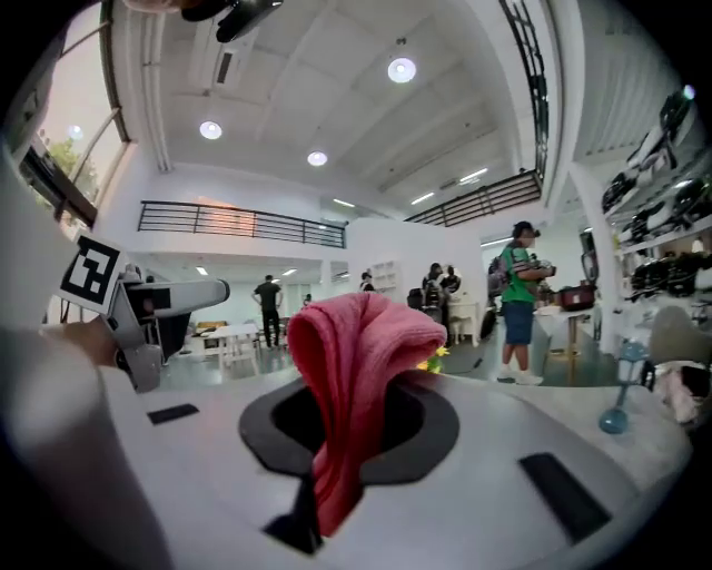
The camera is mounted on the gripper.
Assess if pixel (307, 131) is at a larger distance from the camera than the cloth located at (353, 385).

yes

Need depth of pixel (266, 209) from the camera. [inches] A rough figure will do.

159 in

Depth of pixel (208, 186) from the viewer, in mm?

3055 mm

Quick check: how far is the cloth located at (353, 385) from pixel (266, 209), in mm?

4973 mm

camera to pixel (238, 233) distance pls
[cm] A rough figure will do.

352 cm

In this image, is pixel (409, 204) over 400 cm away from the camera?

yes

